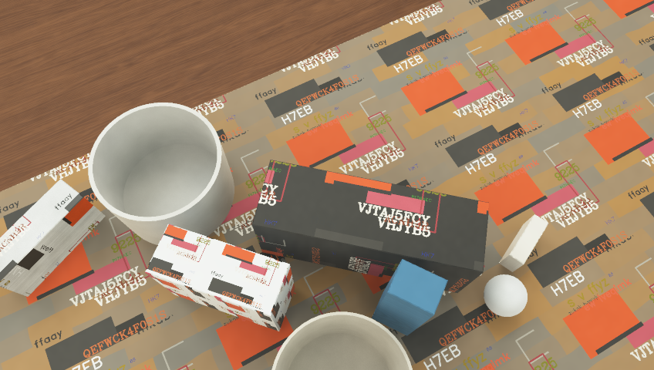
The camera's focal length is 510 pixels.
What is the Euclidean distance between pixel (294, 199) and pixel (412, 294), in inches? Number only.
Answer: 5
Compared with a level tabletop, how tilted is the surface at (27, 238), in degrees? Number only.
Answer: 0
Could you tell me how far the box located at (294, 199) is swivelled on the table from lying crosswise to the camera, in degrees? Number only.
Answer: 12
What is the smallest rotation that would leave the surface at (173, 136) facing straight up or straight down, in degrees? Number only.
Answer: 89
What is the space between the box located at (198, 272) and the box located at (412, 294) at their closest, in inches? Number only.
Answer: 3
